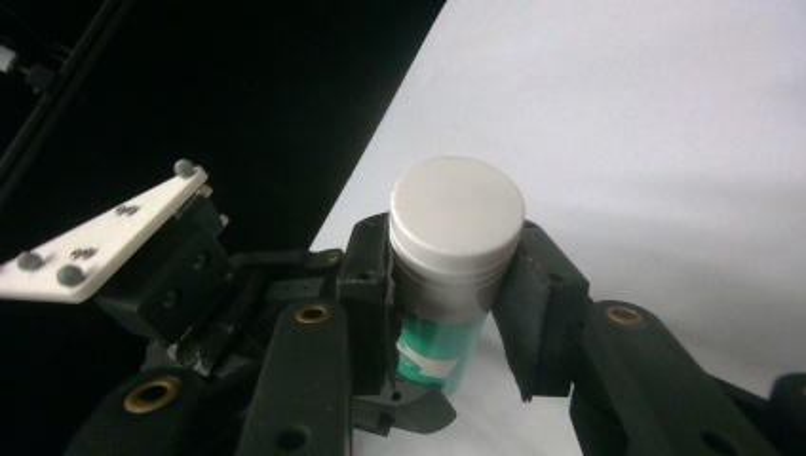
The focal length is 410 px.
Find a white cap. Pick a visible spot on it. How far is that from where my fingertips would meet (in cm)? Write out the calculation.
Where the fingertips would meet: at (434, 259), depth ~ 11.2 cm
White cap: at (457, 200), depth ~ 8.9 cm
Forward = object depth - fingertip depth = 8.9 - 11.2 = -2.3 cm
Right of the fingertips ~ 0.3 cm
Down from the fingertips ~ -1.4 cm
Straight-line distance = sqrt(forward**2 + right**2 + down**2) = sqrt((-2.3)**2 + 0.3**2 + (-1.4)**2) = 2.7 cm
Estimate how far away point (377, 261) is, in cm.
8.3
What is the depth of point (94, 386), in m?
0.863
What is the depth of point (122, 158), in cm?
80.6
